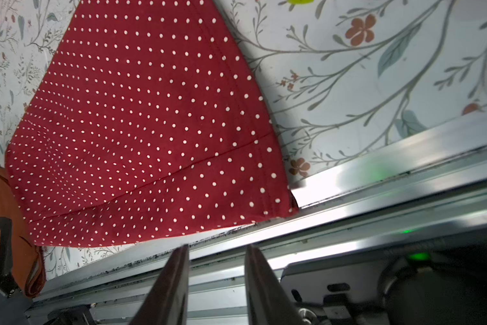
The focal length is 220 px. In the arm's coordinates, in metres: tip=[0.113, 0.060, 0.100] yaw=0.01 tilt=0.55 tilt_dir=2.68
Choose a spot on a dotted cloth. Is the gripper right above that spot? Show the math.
Dotted cloth: at (144, 153)
Where the gripper would land: (274, 184)
Offset right in the picture: about -0.143 m
Offset up in the picture: about 0.001 m
Picture right, in the arm's axes = (cos(yaw), sin(yaw)) = (cos(0.01), sin(0.01)) = (1.000, 0.010)
Picture up, in the arm's axes = (-sin(yaw), cos(yaw)) = (-0.010, 1.000)
Move = offset right * picture right + offset up * picture up = -0.143 * (1.000, 0.010) + 0.001 * (-0.010, 1.000) = (-0.143, 0.000) m
Target = tip + move = (0.113, 0.060) + (-0.143, 0.000) = (-0.030, 0.060) m
Distance to move = sqrt((-0.143)^2 + 0.000^2) = 0.143 m
Lined up (within 0.02 m)? 0.143 >= 0.02, so no
